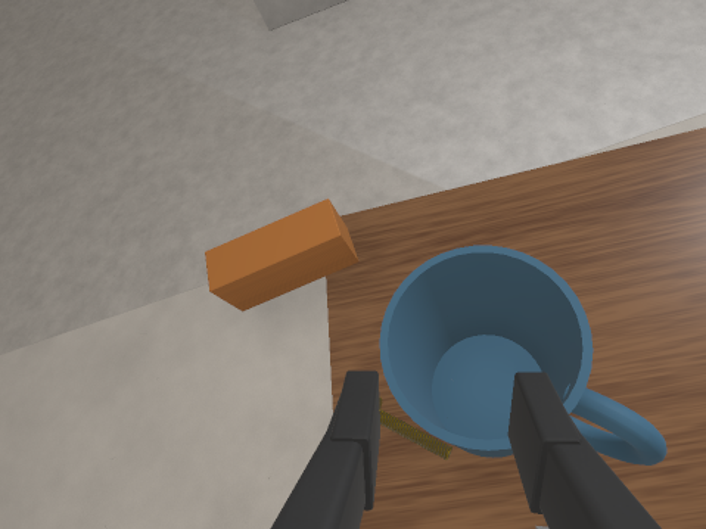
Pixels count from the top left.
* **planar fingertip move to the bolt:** Left 1cm and down 9cm.
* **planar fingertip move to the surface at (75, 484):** Left 23cm and down 15cm.
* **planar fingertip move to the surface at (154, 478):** Left 17cm and down 14cm.
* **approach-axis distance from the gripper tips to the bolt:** 8cm.
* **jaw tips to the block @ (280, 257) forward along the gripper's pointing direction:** 15cm.
